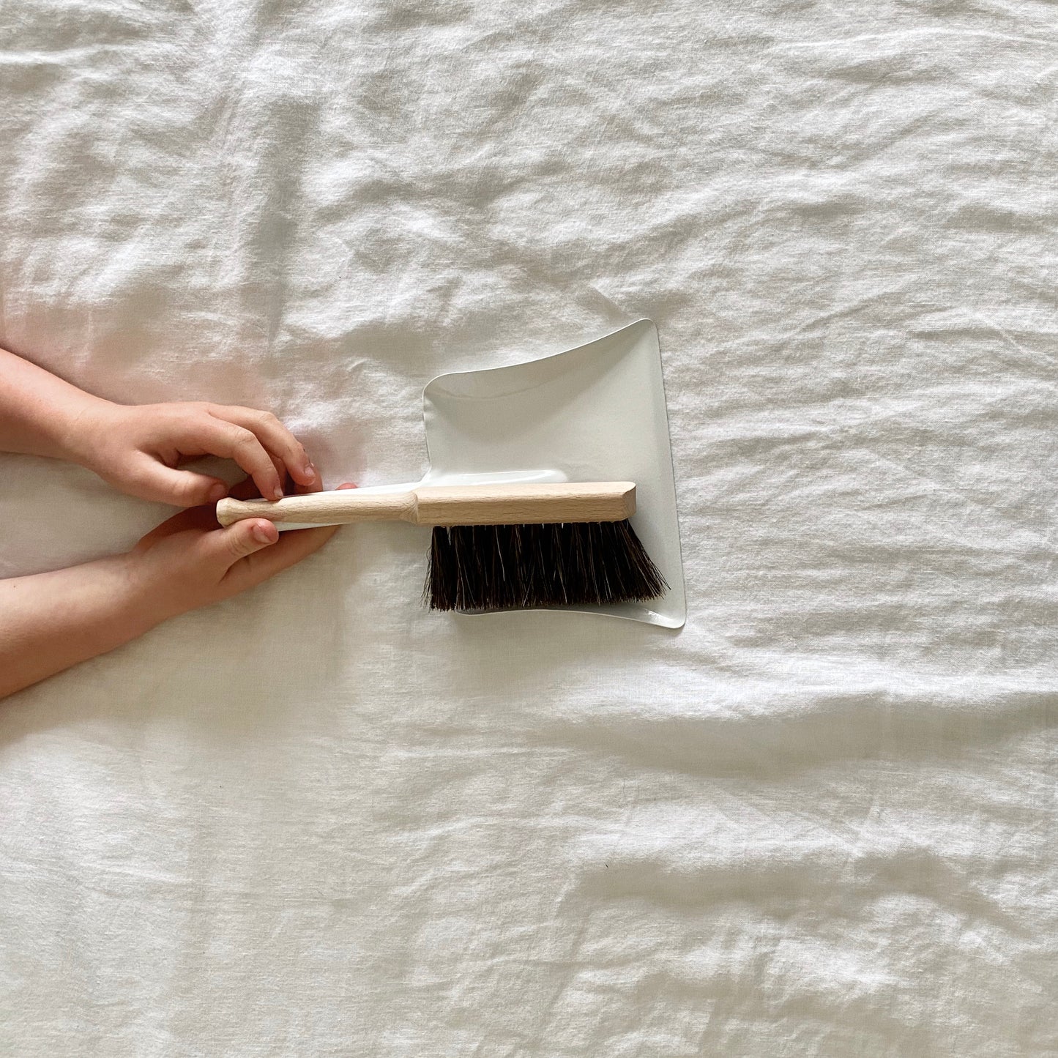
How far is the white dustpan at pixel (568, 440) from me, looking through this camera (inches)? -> 26.9 in.
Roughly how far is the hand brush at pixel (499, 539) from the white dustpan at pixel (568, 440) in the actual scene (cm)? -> 6.5 cm.
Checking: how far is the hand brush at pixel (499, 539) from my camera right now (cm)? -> 67.5 cm.
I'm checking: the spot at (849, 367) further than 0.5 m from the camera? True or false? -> True.
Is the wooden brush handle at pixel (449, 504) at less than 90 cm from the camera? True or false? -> True.
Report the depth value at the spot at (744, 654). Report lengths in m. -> 0.681 m.
